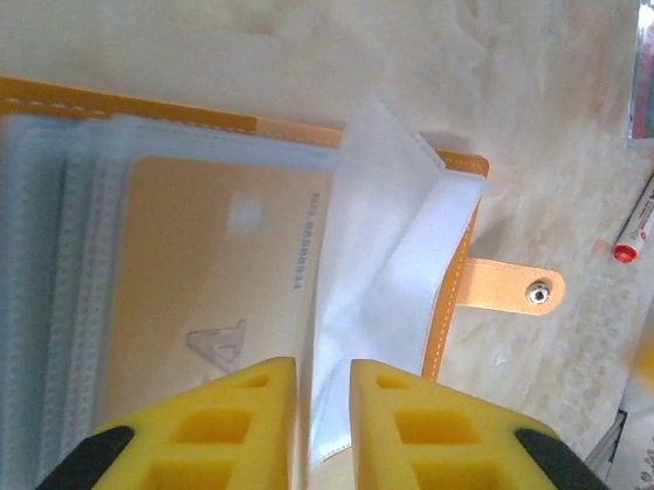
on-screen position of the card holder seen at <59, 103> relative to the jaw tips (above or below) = above
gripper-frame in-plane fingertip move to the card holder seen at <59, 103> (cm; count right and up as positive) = (-4.4, 5.5)
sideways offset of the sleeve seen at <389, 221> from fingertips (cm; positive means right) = 1.9
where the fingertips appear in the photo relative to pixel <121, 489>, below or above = above
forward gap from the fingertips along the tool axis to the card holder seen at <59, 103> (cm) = 0.7
